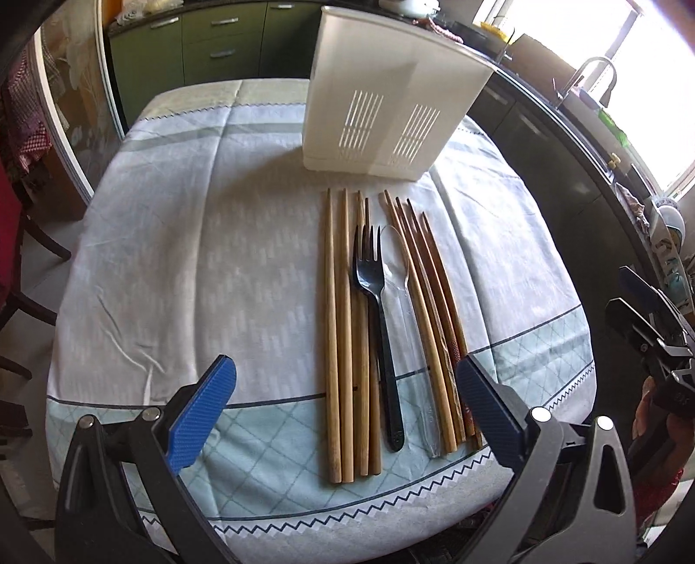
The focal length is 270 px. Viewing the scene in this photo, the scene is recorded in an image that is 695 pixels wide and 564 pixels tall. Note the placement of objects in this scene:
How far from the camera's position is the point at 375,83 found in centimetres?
15.6

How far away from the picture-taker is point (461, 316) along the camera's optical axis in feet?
0.70

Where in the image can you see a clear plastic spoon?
[401,277]

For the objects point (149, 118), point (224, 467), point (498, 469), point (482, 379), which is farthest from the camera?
point (149, 118)

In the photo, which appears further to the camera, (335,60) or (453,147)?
(453,147)

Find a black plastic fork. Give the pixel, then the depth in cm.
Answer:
[378,304], 19.0 cm

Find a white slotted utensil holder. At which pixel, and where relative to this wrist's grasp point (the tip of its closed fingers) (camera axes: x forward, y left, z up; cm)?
(382,107), offset (4.8, -3.0, 17.6)

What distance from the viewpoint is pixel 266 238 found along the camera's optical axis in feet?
0.66

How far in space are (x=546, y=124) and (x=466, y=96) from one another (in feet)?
2.34

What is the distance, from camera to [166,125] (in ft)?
0.77

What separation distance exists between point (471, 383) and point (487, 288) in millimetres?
168

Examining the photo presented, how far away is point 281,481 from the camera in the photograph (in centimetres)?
13.2

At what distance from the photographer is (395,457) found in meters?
0.15

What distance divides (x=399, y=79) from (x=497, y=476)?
1.068ft

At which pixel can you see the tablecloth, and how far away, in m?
(196, 260), 0.180 m

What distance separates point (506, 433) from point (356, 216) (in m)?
0.20

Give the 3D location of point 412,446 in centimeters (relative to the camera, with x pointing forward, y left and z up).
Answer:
(16.0, -4.7, -11.5)

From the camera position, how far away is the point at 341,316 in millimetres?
186

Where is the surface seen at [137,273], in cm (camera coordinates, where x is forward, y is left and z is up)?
(16.3, 16.2, 0.9)

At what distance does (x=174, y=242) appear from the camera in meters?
0.18

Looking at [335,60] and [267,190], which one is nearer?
[335,60]
